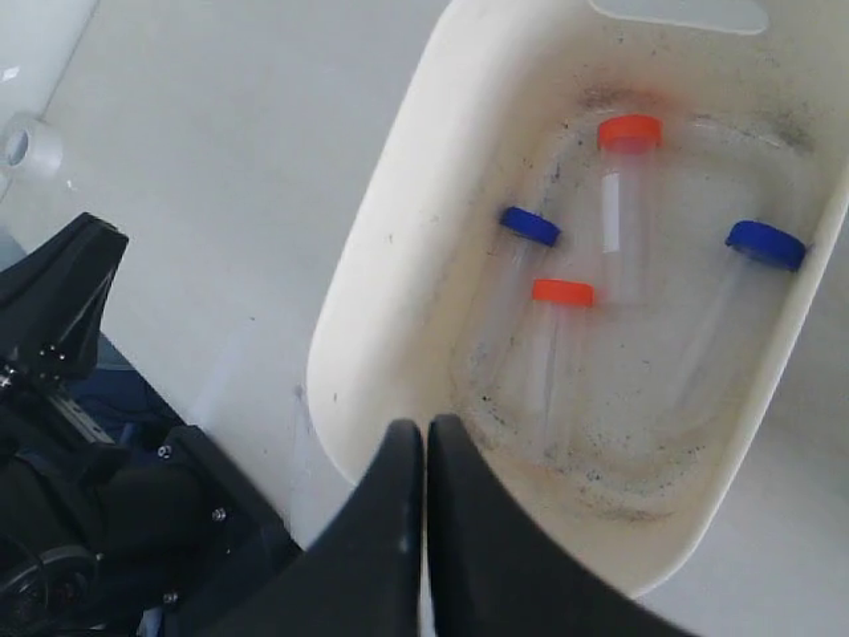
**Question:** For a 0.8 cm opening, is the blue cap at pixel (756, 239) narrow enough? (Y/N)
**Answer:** N

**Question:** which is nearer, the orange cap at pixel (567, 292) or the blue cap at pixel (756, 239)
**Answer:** blue cap

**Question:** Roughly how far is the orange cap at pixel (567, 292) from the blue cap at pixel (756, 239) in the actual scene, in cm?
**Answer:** 10.2

